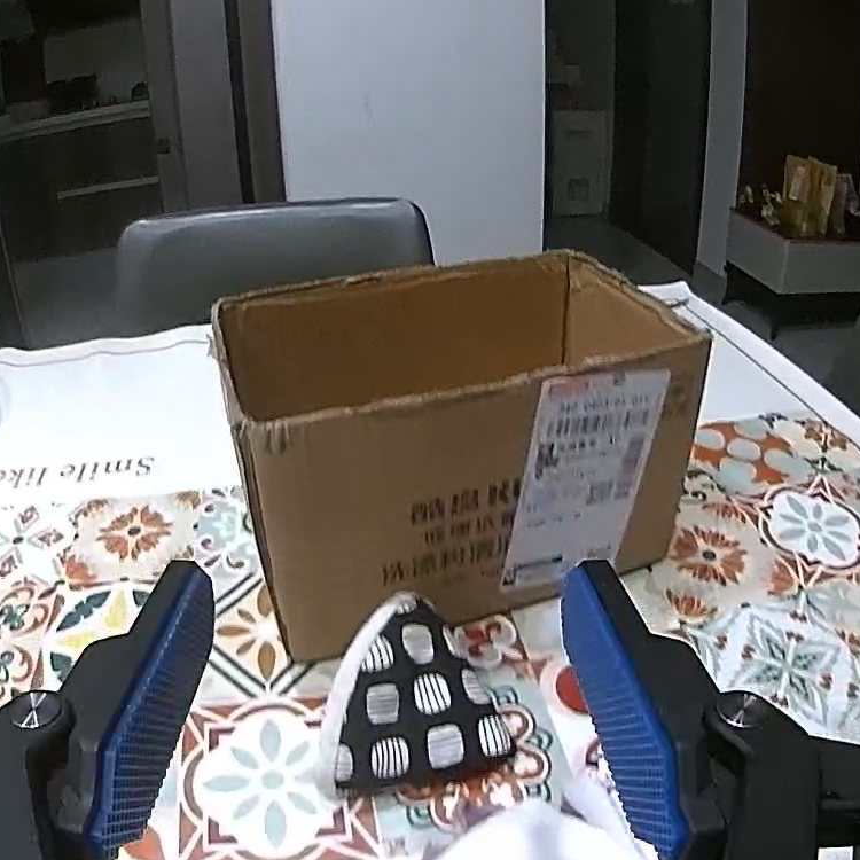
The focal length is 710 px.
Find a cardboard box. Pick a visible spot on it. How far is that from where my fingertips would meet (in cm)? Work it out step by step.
Where the fingertips would meet: at (385, 577), depth ≈ 13.1 cm
Cardboard box: at (455, 434), depth ≈ 29.8 cm
Forward = object depth − fingertip depth = 29.8 − 13.1 = 16.7 cm
Right of the fingertips ≈ 2.9 cm
Down from the fingertips ≈ -1.8 cm
Distance = √(forward² + right² + down²) = √(16.7² + 2.9² + (-1.8)²) = 17.0 cm
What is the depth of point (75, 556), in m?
0.425
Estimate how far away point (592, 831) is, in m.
0.219
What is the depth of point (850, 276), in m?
2.146
